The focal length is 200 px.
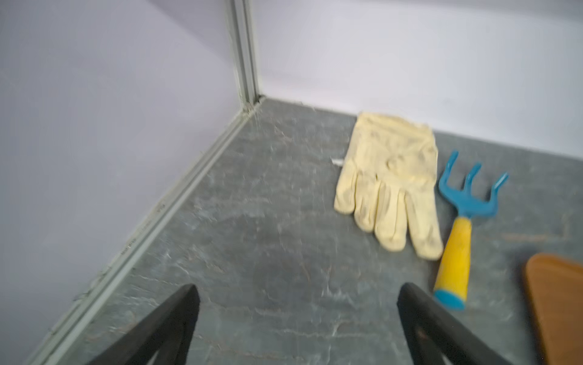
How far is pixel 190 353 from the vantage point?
0.181m

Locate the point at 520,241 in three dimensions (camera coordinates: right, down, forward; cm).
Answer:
(27.7, 7.0, 25.0)

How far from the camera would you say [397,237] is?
0.241m

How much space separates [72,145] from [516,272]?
491 mm

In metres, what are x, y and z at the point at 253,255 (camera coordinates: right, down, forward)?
(-0.046, 0.081, 0.235)

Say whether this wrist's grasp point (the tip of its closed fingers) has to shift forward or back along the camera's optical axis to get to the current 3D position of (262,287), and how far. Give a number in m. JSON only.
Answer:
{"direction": "forward", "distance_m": 0.119}

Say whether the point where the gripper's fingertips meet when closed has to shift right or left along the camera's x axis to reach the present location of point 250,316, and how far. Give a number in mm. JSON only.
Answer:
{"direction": "left", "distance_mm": 42}

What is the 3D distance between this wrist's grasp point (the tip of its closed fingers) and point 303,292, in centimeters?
13.1

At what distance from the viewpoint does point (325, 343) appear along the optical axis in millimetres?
186

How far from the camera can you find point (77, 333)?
190 mm

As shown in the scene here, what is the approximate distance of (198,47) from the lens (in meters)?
0.341

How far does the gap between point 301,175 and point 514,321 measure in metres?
0.269

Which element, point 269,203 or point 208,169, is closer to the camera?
point 269,203

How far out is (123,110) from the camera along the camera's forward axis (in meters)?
0.250

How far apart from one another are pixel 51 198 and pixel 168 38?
230mm

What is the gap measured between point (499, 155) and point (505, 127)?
7.1 centimetres

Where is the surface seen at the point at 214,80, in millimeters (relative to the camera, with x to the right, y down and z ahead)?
(-151, -179, 391)

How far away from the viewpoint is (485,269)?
22.8 cm

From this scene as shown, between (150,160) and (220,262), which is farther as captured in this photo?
(150,160)

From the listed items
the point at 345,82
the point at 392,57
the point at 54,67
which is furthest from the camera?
the point at 345,82

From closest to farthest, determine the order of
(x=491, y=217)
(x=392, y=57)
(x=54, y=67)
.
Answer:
(x=54, y=67), (x=491, y=217), (x=392, y=57)

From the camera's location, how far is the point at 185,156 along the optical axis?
1.161 feet

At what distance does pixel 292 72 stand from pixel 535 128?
0.459 meters

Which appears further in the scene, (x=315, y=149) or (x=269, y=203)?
(x=315, y=149)

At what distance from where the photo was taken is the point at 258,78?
48.6 centimetres

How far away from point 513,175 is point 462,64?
18.6 centimetres

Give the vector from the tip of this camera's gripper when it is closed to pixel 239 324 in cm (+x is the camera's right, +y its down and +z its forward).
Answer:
(-5.2, 7.8, 9.9)
